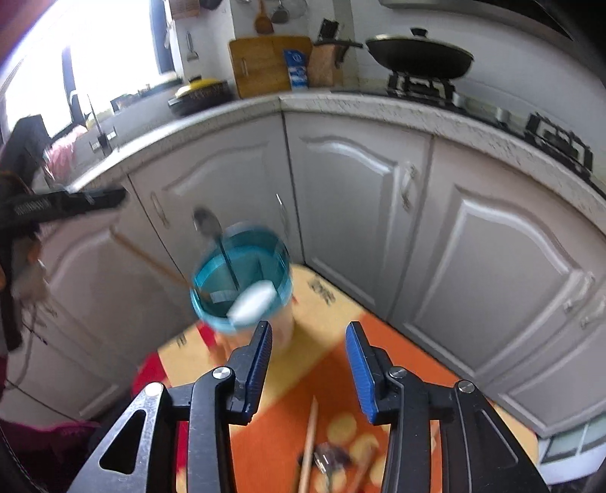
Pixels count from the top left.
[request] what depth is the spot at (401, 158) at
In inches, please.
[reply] The depth is 16.2 inches.
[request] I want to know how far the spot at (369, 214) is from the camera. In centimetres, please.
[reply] 58.7 centimetres.
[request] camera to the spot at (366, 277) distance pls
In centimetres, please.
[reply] 76.1 centimetres, roughly.
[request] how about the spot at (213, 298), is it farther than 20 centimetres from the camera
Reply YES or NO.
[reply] YES
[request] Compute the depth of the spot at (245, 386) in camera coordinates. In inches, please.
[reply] 2.8 inches.
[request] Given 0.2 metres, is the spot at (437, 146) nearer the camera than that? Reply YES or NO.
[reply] NO
